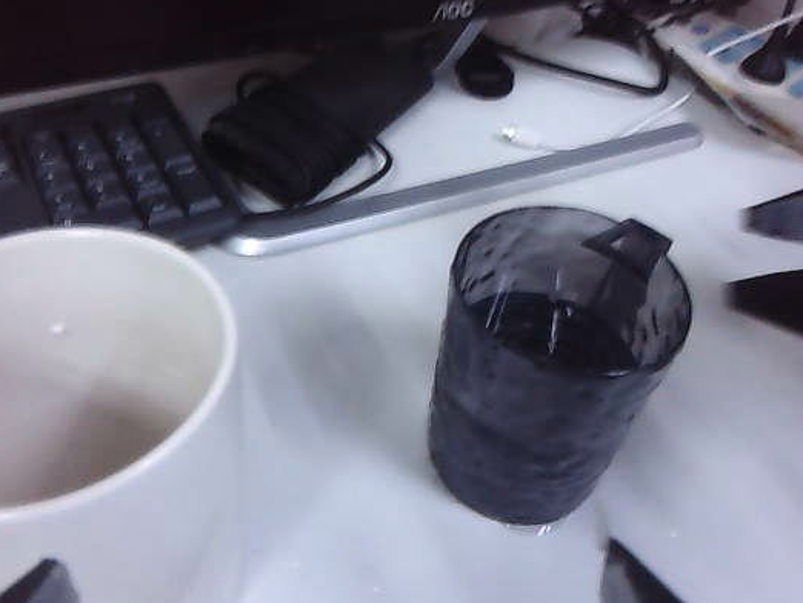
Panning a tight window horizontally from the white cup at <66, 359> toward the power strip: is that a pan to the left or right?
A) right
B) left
A
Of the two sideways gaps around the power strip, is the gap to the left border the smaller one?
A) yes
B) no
B
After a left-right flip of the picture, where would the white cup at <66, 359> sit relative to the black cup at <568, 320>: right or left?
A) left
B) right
B
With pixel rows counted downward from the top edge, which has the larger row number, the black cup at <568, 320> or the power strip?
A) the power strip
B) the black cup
B
